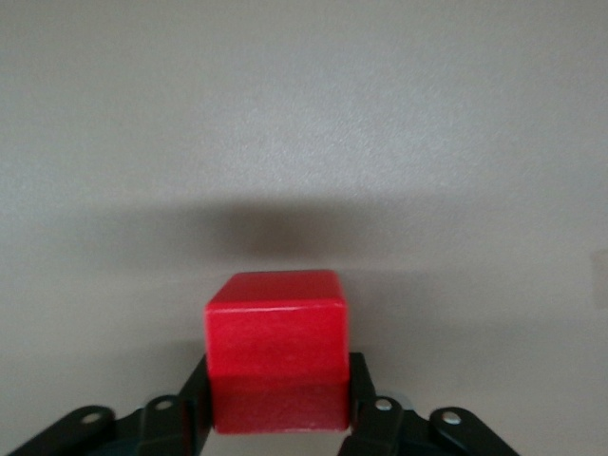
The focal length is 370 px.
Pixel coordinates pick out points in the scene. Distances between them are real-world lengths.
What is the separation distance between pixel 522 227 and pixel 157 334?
0.170 meters

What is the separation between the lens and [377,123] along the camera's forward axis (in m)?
0.155

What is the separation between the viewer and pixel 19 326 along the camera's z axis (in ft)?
0.543

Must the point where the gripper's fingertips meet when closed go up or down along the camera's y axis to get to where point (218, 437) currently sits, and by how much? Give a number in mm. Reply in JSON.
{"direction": "down", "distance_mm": 34}

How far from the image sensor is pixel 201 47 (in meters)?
0.151

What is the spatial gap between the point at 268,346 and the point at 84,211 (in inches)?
4.02

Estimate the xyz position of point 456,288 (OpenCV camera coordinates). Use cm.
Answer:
(6.7, 2.5, 16.3)

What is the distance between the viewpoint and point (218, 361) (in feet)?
0.417

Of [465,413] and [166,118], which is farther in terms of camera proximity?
[166,118]

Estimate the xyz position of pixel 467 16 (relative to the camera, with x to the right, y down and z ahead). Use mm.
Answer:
(66, -88, 150)

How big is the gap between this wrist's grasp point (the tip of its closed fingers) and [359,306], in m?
0.045

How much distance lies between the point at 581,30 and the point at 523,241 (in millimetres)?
89

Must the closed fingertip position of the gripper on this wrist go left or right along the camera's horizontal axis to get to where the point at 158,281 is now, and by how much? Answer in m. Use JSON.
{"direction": "left", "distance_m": 0.056}

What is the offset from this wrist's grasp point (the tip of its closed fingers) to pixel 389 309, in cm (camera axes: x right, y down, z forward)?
(4.7, -2.8, 0.0)

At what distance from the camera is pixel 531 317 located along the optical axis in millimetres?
165

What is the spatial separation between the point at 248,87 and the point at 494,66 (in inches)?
4.05

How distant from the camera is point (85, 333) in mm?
166

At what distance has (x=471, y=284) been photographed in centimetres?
16.3

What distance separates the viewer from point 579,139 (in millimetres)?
155

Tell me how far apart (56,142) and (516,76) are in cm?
19.6

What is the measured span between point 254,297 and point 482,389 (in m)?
0.118

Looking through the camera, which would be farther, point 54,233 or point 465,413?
point 54,233

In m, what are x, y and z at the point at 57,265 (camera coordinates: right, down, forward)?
(-0.111, 0.015, 0.162)

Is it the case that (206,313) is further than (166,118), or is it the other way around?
(166,118)

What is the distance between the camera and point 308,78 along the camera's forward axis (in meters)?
0.152
